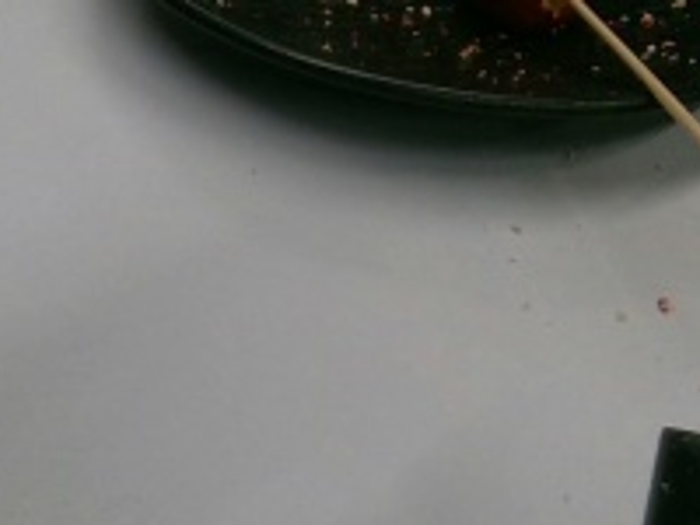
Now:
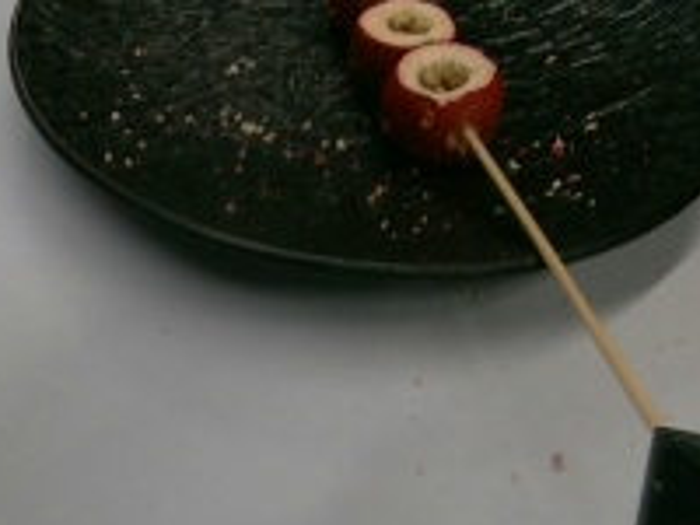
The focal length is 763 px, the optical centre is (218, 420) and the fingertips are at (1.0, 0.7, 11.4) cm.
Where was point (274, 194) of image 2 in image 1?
[367, 46]
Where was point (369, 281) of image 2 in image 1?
[470, 122]
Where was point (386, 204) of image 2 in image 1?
[480, 59]
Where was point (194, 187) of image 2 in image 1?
[283, 30]
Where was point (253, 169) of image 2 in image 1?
[342, 24]
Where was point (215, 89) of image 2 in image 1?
out of view
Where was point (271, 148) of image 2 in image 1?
[356, 10]
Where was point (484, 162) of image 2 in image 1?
[587, 20]
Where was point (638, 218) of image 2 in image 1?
out of view
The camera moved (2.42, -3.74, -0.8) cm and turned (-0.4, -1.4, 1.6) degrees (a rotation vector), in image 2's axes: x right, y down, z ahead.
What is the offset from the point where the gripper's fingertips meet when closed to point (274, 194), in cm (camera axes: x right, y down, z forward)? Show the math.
In image 1: (367, 46)
Lens distortion: small
Without the rotation = (367, 46) rotated by (0.4, 1.4, -1.6) degrees = (376, 33)
Parallax in y = 33 − 194 = -161 px
Pixels from centre = 33 − 420 = -387 px
Depth = (focal length × move down − pixels from centre × move ahead) ÷ parallax = (763 × (-3.74) − (-387) × (-0.8)) ÷ (-161) = (-2853.62 − 309.6) ÷ (-161) = -3163.22 ÷ (-161) = 19.6 cm
Right of the camera = (x − centre x) × depth ÷ focal length = (274 − 218) × 19.6 ÷ 763 = 1.4 cm
Down from the camera = (y − centre y) × depth ÷ focal length = (194 − 420) × 19.6 ÷ 763 = -5.8 cm
Offset = (right, down, depth) − fingertips = (1.4, -5.8, 19.6) − (1.0, 0.7, 11.4) = (0.4, -6.5, 8.2) cm
Is that point where the fingertips would close? no
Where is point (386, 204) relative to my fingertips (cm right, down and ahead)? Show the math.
In image 1: (480, 59)
Lens distortion: small
Without the rotation = (480, 59) rotated by (0.4, 1.4, -1.6) degrees = (492, 42)
Parallax in y = 42 − 204 = -162 px
Pixels from centre = 42 − 420 = -378 px
Depth = (focal length × move down − pixels from centre × move ahead) ÷ parallax = (763 × (-3.74) − (-378) × (-0.8)) ÷ (-162) = (-2853.62 − 302.4) ÷ (-162) = -3156.02 ÷ (-162) = 19.5 cm
Right of the camera = (x − centre x) × depth ÷ focal length = (386 − 218) × 19.5 ÷ 763 = 4.3 cm
Down from the camera = (y − centre y) × depth ÷ focal length = (204 − 420) × 19.5 ÷ 763 = -5.5 cm
Offset = (right, down, depth) − fingertips = (4.3, -5.5, 19.5) − (1.0, 0.7, 11.4) = (3.3, -6.2, 8.1) cm
Is that point where the fingertips would close? no
